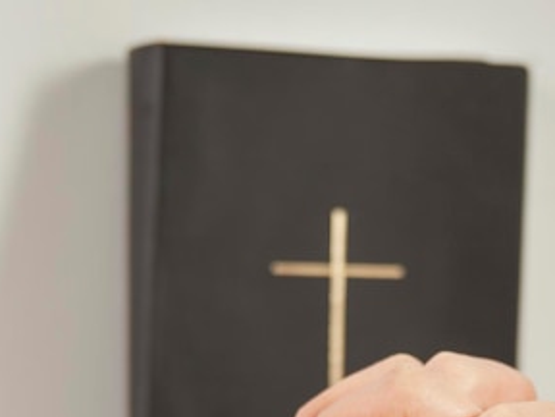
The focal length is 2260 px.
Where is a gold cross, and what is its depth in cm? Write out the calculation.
Location: (336, 284)
Opposite edges: (334, 383), (336, 209)
Size in pixels = sqrt((336 - 334)**2 + (383 - 209)**2) = 174 px
Real size ~ 6.7 cm
Depth = focal length * real size / size in pixels = 2260 * 6.7 / 174 = 87.0 cm
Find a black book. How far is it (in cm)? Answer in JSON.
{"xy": [299, 261], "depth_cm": 86.9}
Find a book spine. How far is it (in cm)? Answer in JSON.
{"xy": [141, 277], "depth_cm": 86.4}
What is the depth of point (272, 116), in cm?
86.5
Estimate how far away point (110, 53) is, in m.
0.90
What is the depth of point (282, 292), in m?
0.87
